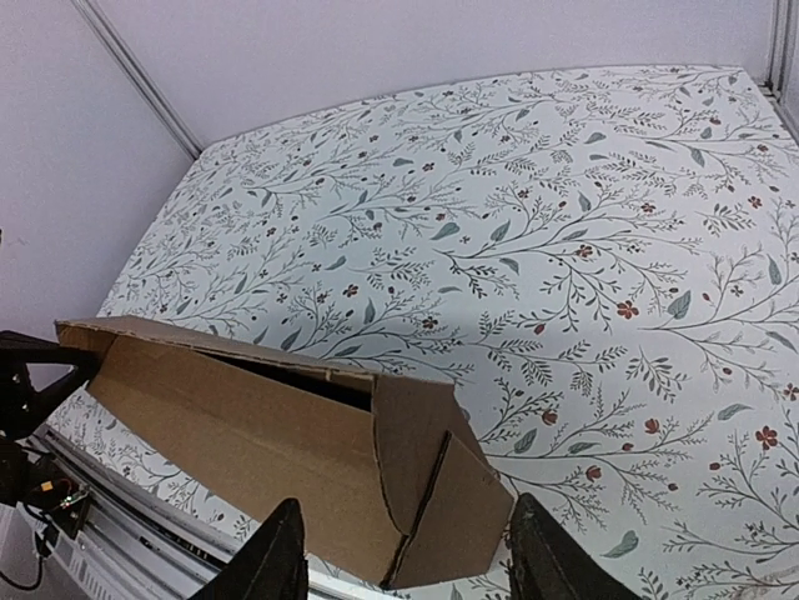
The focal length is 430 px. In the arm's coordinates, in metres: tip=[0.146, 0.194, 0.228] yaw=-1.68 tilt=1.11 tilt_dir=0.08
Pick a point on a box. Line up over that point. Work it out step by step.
Box: pixel (381, 461)
Going straight down, the gripper lands at: (516, 548)
Gap right in the picture ≈ -0.011 m
Gap up in the picture ≈ 0.018 m
Picture right, in the arm's axes = (cos(yaw), sin(yaw)) = (cos(-1.68), sin(-1.68)) = (-0.109, -0.994)
Picture up, in the arm's axes = (-sin(yaw), cos(yaw)) = (0.994, -0.109)
Move = gap right × picture right + gap up × picture up = -0.011 × (-0.109, -0.994) + 0.018 × (0.994, -0.109) = (0.019, 0.009) m
Target = tip + move = (0.146, 0.194) + (0.019, 0.009) = (0.165, 0.203) m
Distance to move = √(0.019² + 0.009²) = 0.021 m
Lined up already (within 0.02 m)? 0.021 ≥ 0.02, so no
